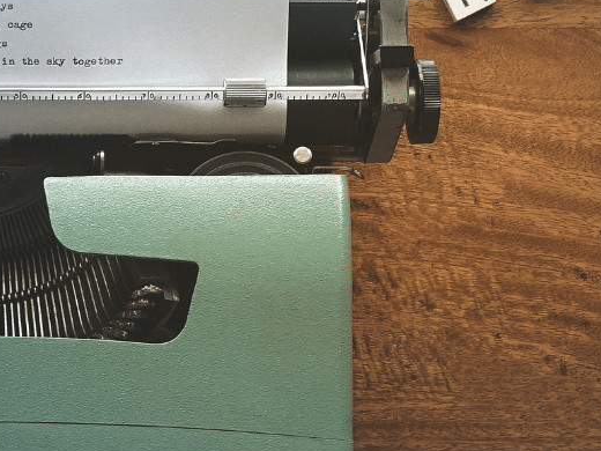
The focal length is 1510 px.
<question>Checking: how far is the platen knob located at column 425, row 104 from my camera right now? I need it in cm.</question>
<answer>48.9 cm</answer>
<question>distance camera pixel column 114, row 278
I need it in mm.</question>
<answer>492 mm</answer>
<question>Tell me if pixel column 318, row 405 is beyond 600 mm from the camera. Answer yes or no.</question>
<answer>no</answer>
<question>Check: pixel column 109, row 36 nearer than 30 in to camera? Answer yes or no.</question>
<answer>yes</answer>
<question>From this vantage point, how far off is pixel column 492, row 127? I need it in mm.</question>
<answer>600 mm</answer>
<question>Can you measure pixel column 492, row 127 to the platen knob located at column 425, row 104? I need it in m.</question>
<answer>0.115 m</answer>
